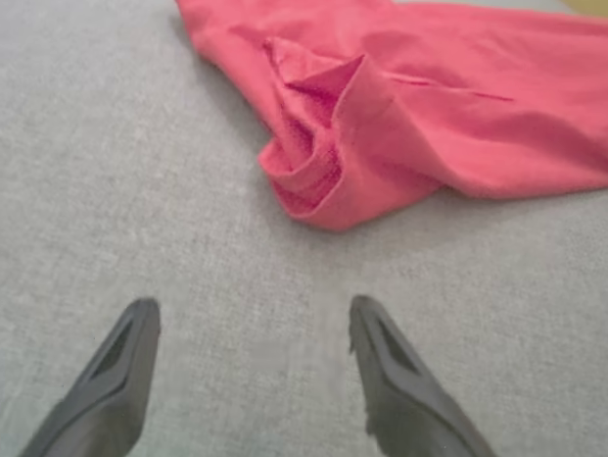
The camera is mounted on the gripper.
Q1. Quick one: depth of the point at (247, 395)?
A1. around 5.2 inches

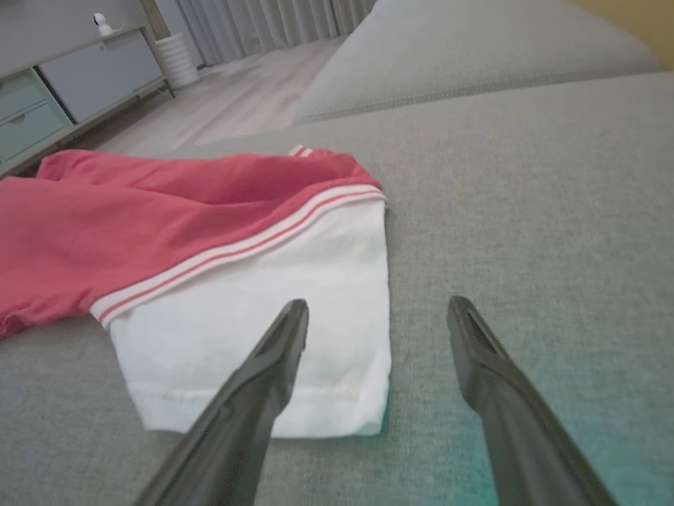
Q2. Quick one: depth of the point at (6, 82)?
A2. around 70.3 inches

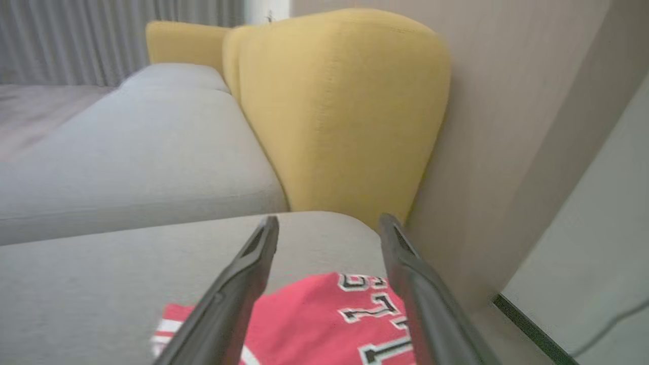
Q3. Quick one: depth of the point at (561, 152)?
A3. around 16.7 inches

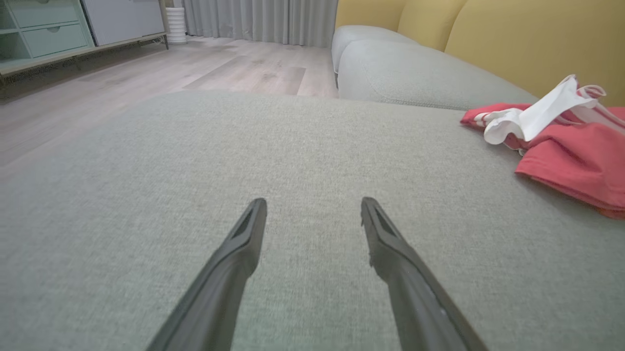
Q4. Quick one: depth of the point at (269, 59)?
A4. around 92.4 inches

